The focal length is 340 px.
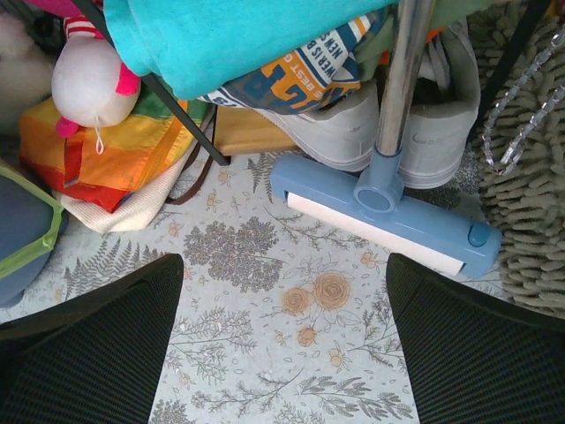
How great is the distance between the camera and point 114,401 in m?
0.090

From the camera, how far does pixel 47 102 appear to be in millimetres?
485

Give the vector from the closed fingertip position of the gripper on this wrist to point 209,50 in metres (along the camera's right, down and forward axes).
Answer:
(-0.039, -0.106, 0.031)

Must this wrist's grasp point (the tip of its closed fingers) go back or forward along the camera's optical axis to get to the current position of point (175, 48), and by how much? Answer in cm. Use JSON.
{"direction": "forward", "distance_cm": 3.3}

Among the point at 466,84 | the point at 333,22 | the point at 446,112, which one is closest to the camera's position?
the point at 333,22

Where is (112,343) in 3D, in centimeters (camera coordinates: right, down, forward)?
(-4.5, 3.3, 8.9)

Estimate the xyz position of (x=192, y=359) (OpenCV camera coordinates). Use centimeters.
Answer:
(-10.3, 16.1, 38.7)

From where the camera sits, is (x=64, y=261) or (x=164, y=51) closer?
(x=164, y=51)

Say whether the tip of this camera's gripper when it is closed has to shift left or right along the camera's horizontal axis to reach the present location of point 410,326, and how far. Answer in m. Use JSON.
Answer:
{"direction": "right", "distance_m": 0.045}

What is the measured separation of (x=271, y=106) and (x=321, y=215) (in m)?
0.172

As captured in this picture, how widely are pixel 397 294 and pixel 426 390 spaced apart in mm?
36

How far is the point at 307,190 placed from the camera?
0.348 meters

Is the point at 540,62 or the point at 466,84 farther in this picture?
the point at 466,84

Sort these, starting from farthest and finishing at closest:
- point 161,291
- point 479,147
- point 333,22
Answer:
point 479,147 > point 333,22 > point 161,291

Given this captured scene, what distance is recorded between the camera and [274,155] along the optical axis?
0.440 metres

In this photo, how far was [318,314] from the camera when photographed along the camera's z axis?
0.370 metres

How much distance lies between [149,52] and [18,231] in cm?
31.6

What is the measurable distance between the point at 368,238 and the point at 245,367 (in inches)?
7.56

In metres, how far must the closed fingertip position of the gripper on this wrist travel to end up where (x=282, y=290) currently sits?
0.246

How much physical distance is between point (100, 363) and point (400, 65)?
0.197m

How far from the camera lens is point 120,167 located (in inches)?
16.31

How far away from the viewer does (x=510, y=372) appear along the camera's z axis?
6.6cm

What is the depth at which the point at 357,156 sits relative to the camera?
324mm

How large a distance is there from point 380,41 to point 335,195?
16.4 centimetres

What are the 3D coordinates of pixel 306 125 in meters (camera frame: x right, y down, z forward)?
(0.021, -0.082, 0.309)

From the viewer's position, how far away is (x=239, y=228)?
42.1cm

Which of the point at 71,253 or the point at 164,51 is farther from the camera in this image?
the point at 71,253
